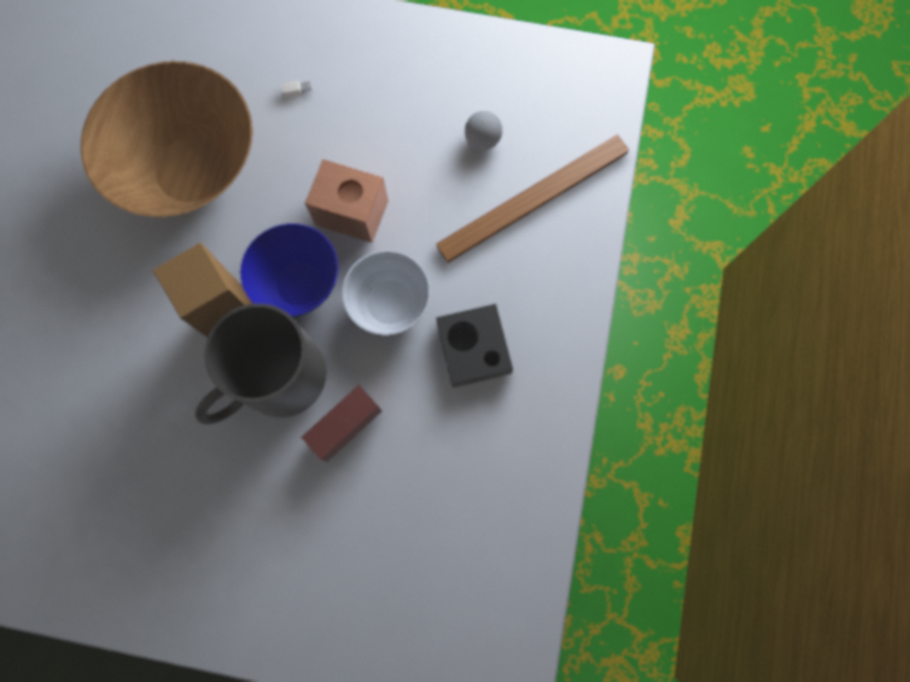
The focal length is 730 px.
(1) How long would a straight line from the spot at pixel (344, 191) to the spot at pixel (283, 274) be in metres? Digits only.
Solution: 0.106
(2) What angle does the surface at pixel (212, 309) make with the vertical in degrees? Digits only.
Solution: 1
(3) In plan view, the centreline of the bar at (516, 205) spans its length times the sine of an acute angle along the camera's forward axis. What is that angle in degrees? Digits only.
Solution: 33
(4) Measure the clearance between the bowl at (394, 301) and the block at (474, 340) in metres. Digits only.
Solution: 0.012
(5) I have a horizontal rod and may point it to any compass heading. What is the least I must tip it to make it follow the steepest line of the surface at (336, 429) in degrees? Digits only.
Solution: 1
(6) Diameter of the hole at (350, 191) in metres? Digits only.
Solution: 0.025
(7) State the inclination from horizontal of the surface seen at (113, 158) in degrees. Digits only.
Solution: 57
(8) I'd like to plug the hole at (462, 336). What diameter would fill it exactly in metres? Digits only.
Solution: 0.030
